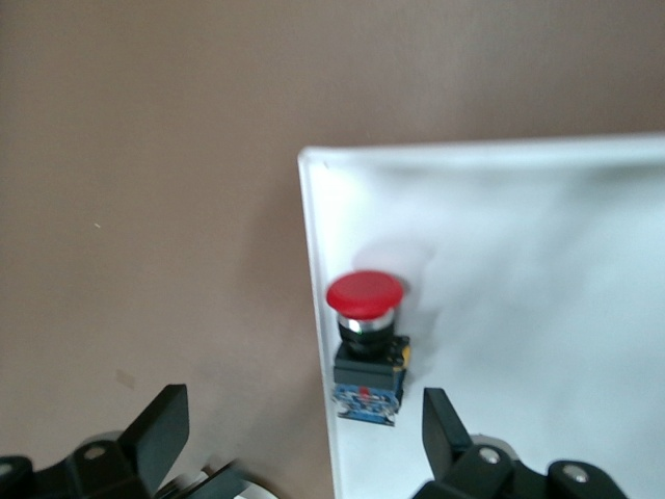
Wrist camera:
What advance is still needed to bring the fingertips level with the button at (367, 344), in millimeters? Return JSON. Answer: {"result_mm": 44}
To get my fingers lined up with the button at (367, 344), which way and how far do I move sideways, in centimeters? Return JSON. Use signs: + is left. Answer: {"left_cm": -2.8}
